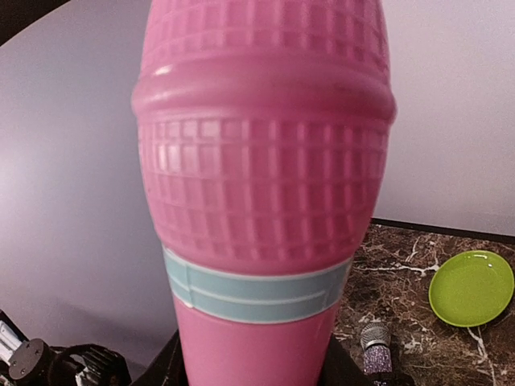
1. Using camera axes x right, y up, z backward, what displacement in centimeters would take the gripper's fingertips to the glittery purple microphone?
(18.9, -16.4, -25.3)
